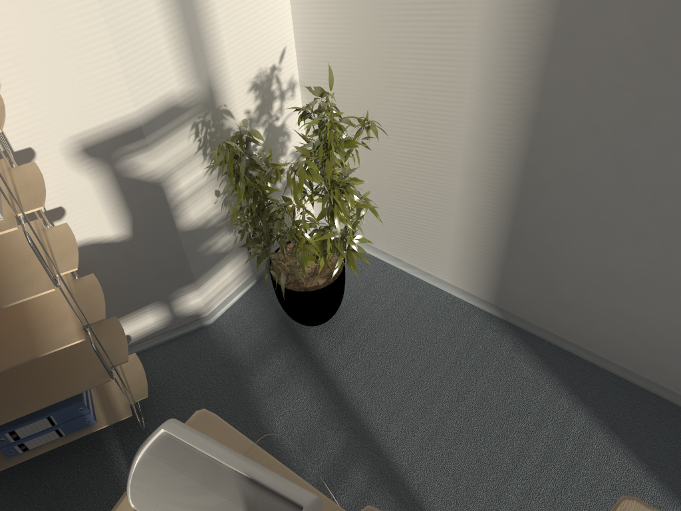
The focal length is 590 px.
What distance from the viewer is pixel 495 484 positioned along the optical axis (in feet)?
7.05

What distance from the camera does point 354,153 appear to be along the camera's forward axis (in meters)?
2.64

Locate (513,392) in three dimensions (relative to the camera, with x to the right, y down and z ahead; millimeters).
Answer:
(706, 560, 2405)

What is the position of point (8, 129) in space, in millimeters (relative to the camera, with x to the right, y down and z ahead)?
(-1017, -386, 1805)

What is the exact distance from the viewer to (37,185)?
1.68m

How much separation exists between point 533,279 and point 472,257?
0.28 meters

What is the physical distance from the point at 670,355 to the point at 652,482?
470 millimetres

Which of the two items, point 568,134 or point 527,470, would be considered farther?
point 527,470

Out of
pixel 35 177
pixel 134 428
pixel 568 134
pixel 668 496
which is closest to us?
pixel 35 177

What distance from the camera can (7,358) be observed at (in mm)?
1878

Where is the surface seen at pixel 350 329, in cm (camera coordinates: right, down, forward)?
(5, 33, 267)

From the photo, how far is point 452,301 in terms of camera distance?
2754 millimetres

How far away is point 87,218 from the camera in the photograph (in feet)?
6.98

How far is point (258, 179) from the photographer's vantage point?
222 centimetres

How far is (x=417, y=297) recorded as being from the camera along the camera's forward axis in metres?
2.78

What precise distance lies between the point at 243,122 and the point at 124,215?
1.88 ft

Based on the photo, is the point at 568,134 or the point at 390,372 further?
the point at 390,372

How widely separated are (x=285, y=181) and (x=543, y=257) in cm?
122

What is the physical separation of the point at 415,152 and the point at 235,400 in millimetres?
1265

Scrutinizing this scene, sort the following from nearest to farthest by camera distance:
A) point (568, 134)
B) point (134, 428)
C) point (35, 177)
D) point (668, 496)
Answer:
point (35, 177)
point (568, 134)
point (668, 496)
point (134, 428)

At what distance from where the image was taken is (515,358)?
2.52m

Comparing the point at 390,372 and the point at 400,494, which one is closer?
the point at 400,494

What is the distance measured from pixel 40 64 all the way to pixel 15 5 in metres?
0.17
